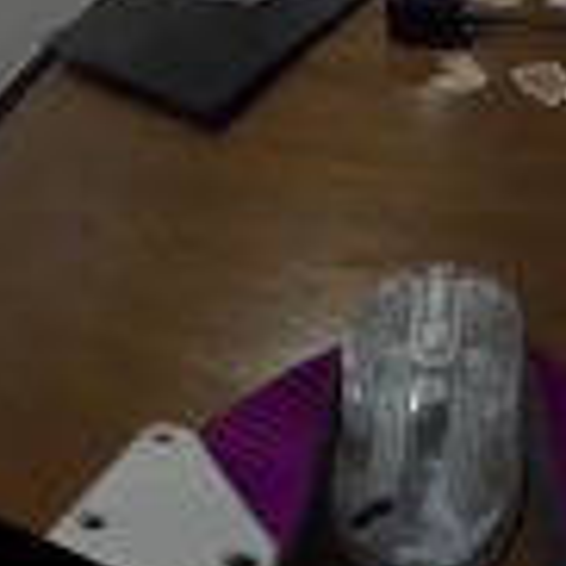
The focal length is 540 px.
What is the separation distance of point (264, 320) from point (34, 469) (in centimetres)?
13.7

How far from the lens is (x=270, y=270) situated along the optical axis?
0.255 m

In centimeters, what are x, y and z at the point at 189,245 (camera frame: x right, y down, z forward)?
(-4.8, -1.7, 27.5)

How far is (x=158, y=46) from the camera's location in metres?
0.372

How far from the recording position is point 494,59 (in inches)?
12.08

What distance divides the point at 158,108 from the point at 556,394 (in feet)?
0.995

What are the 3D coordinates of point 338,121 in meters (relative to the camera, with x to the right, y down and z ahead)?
(0.031, -0.092, 0.302)

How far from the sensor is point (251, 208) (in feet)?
0.915

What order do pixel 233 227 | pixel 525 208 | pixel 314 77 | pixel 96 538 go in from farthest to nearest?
1. pixel 314 77
2. pixel 233 227
3. pixel 525 208
4. pixel 96 538

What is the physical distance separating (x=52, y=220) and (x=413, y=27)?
0.262 m

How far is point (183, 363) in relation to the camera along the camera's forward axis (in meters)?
0.238

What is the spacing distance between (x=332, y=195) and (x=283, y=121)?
71 mm

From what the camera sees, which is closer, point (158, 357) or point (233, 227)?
point (158, 357)

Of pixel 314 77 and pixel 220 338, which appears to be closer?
pixel 220 338

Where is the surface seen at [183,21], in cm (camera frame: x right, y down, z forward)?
(-8.8, -19.6, 39.0)

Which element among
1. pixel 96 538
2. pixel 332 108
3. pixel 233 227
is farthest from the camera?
pixel 332 108

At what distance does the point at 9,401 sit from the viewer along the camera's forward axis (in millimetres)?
245

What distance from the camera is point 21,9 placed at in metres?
1.732

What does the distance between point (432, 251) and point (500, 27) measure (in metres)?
0.200

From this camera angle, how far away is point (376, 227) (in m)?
0.254

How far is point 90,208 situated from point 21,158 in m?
0.098

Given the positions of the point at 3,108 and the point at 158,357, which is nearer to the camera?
the point at 158,357

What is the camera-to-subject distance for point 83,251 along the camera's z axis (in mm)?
288
